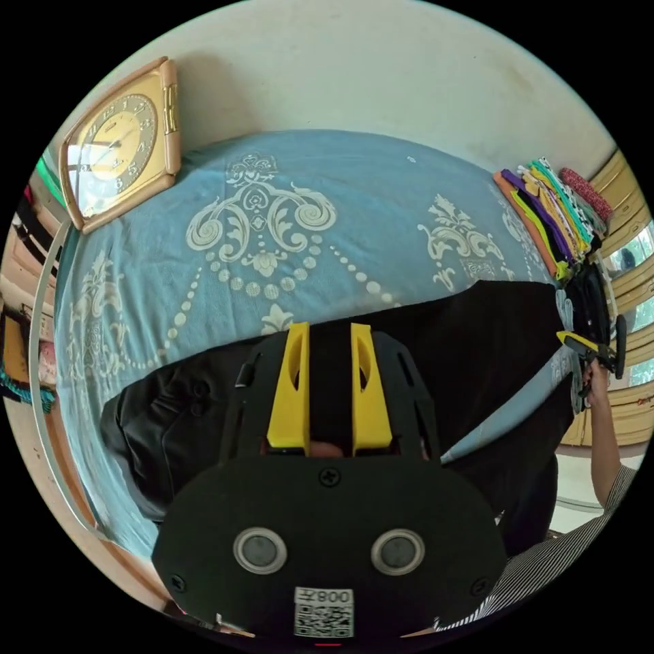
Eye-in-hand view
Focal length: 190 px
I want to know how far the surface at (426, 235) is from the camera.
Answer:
It's roughly 409 mm from the lens.
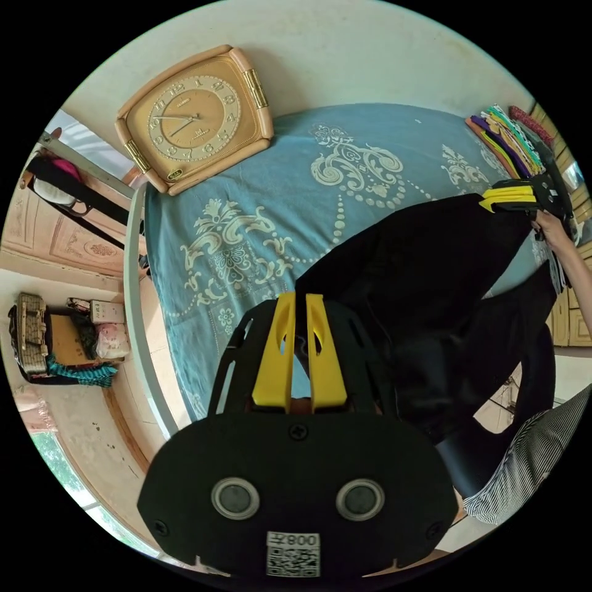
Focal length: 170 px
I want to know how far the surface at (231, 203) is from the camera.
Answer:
It's roughly 522 mm from the lens.
